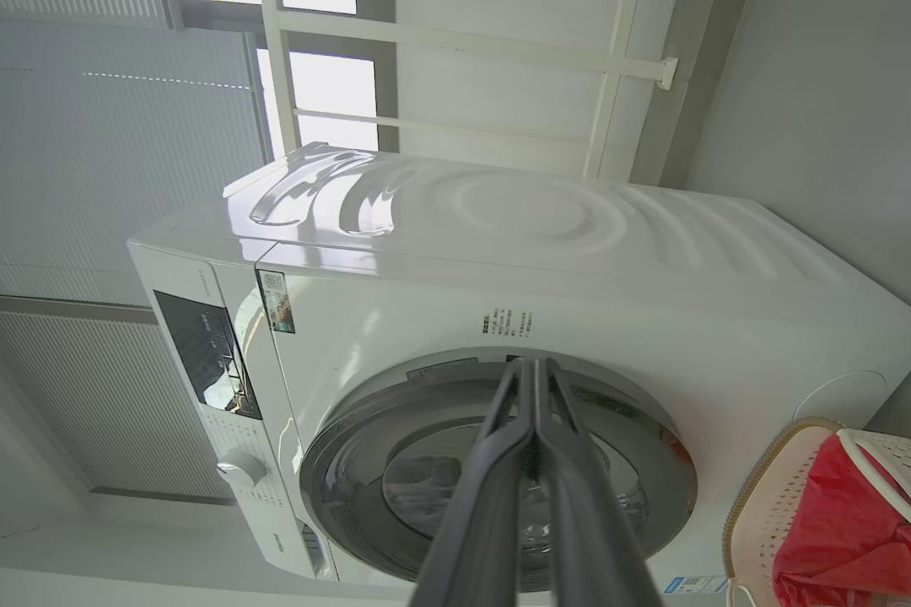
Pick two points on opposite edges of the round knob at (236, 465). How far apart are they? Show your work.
Real span ≈ 5.6 cm
Opposite edges: (223, 456), (257, 482)
Span in the image = √((257 − 223)² + (482 − 456)²) = 43 px
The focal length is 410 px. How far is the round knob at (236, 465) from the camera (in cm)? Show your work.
Depth = focal length × real span ÷ span in the image = 410 × 5.6 ÷ 43 = 53.4 cm
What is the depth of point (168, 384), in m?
1.865
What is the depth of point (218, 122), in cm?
134.6
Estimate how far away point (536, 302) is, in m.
0.386
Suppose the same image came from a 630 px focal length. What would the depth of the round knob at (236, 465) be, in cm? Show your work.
Depth = focal length × real span ÷ span in the image = 630 × 5.6 ÷ 43 = 82.0 cm
